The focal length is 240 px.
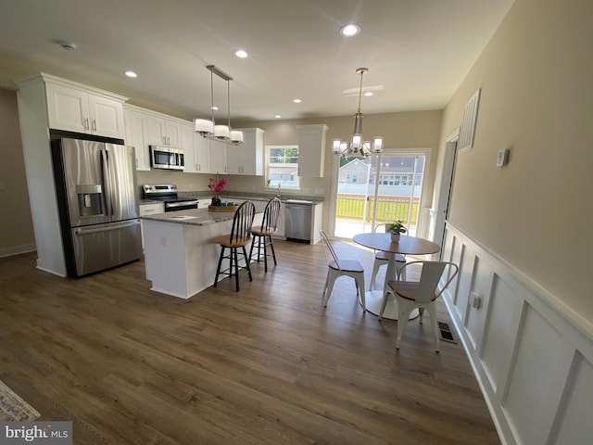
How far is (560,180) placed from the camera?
1.16 metres

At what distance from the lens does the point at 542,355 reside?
1.18 meters

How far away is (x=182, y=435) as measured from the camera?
1371 millimetres

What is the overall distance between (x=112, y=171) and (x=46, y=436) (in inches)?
124

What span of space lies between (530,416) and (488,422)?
390 millimetres

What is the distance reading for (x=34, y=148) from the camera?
319 centimetres

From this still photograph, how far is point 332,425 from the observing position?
146 centimetres

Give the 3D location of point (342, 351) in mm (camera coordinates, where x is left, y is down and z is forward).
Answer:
(-394, 1110, 2078)

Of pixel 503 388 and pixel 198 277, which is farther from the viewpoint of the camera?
pixel 198 277

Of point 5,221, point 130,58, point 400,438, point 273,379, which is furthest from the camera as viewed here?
point 5,221

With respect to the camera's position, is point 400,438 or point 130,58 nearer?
point 400,438

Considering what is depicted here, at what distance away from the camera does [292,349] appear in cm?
209

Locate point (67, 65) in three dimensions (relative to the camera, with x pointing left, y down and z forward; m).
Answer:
(2.98, -2.04, 3.15)

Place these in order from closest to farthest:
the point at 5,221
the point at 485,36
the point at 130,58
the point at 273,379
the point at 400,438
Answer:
1. the point at 400,438
2. the point at 273,379
3. the point at 485,36
4. the point at 130,58
5. the point at 5,221

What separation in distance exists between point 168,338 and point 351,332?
5.56ft

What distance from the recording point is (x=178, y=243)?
2.77m

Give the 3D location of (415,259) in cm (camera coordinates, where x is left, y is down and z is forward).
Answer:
(-231, 71, 469)

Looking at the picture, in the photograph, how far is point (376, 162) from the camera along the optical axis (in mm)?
5227

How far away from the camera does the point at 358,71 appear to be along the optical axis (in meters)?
3.01

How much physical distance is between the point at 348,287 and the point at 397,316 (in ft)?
2.55

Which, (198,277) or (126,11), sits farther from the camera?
(198,277)

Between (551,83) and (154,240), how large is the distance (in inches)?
141

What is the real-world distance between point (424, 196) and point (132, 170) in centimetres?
534
